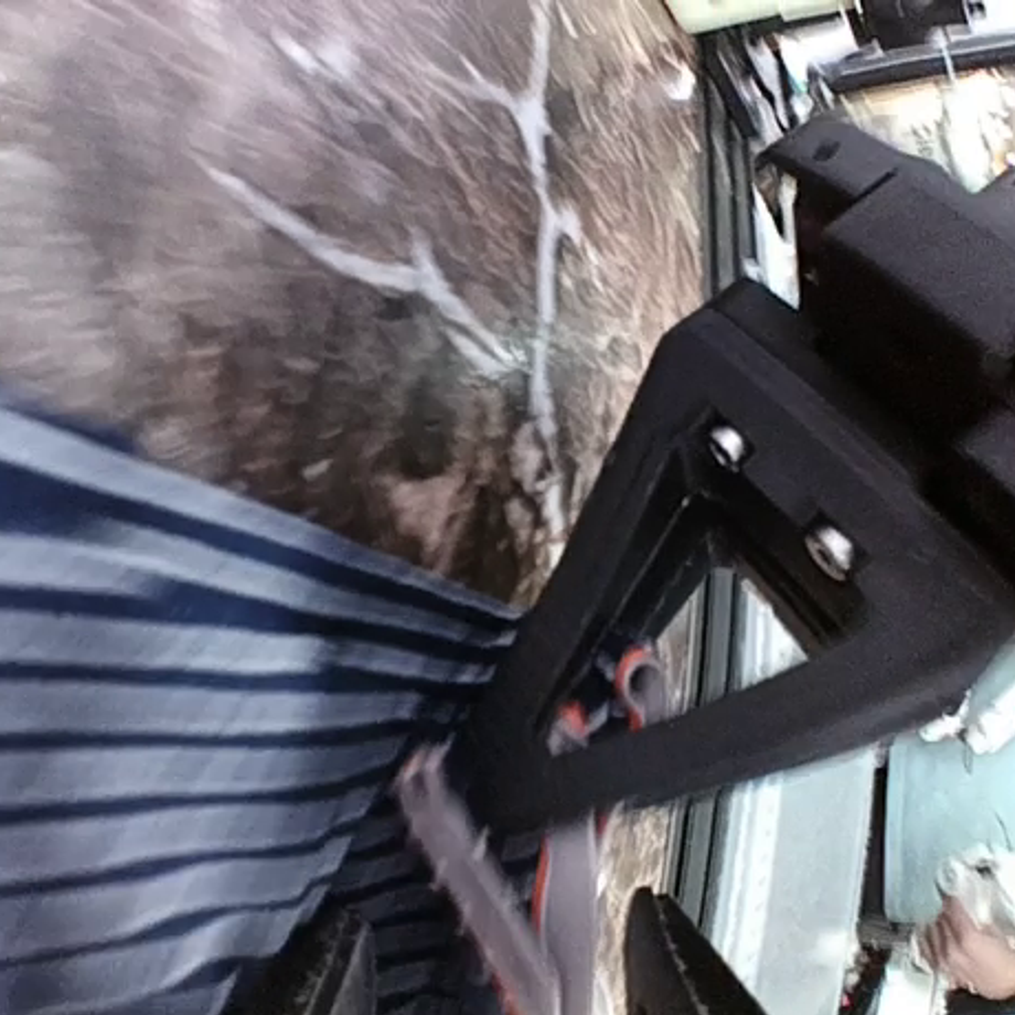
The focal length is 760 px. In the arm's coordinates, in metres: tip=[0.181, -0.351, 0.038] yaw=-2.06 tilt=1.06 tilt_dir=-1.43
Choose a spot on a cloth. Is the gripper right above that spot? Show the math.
Cloth: at (111, 700)
Where the gripper would land: (371, 898)
Offset right in the image: about -0.042 m
Offset up in the image: about 0.034 m
Image right, in the arm's axes = (cos(yaw), sin(yaw)) = (cos(-2.06), sin(-2.06)) = (-0.470, -0.883)
Image up, in the arm's axes = (-sin(yaw), cos(yaw)) = (0.883, -0.470)
Move = offset right * image right + offset up * image up = -0.042 * (-0.470, -0.883) + 0.034 * (0.883, -0.470) = (0.050, 0.021) m
Goal = tip + move = (0.181, -0.351) + (0.050, 0.021) = (0.231, -0.330) m
Length of the move = sqrt(0.050^2 + 0.021^2) = 0.054 m
Lined up (within 0.02 m)? 0.054 >= 0.02, so no
